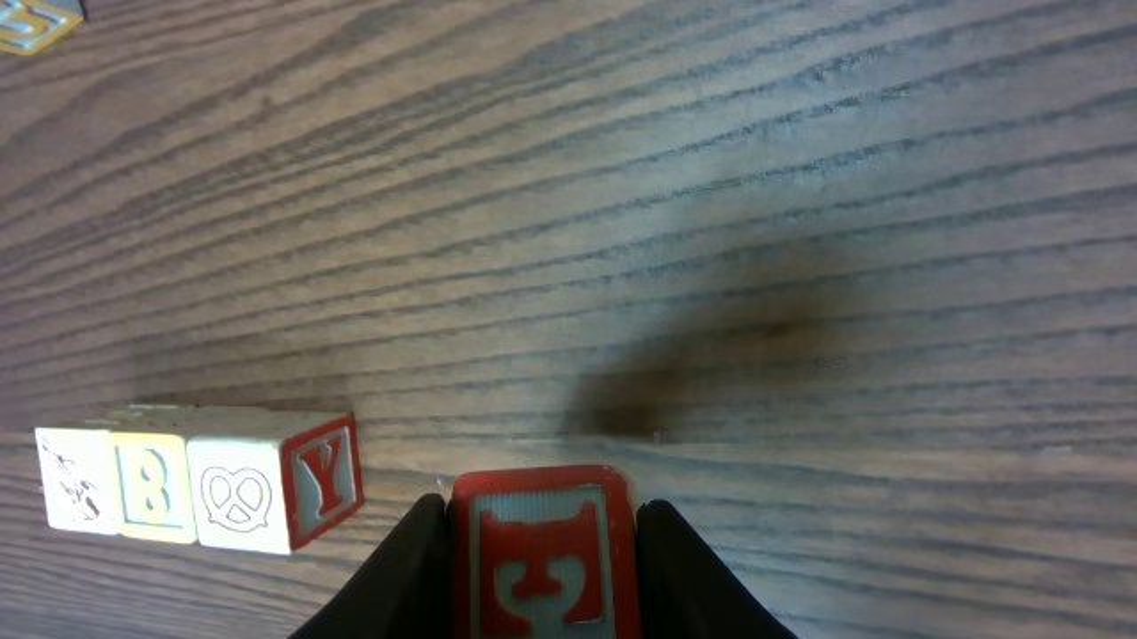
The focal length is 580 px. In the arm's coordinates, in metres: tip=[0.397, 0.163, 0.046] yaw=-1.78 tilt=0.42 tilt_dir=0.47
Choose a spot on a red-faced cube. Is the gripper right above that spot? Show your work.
Red-faced cube: at (542, 517)
Going straight down, the gripper lands at: (561, 528)
Offset right in the picture ≈ 0.001 m
Offset up in the picture ≈ 0.007 m
Picture right, in the arm's axes = (cos(yaw), sin(yaw)) = (cos(-1.78), sin(-1.78)) = (-0.208, -0.978)
Picture up, in the arm's axes = (-sin(yaw), cos(yaw)) = (0.978, -0.208)
Move = offset right × picture right + offset up × picture up = 0.001 × (-0.208, -0.978) + 0.007 × (0.978, -0.208) = (0.007, -0.002) m
Goal = tip + move = (0.397, 0.163) + (0.007, -0.002) = (0.404, 0.161) m
Length of the move = √(0.007² + (-0.002)²) = 0.007 m
Lined up (within 0.02 m)? 0.007 < 0.02, so yes
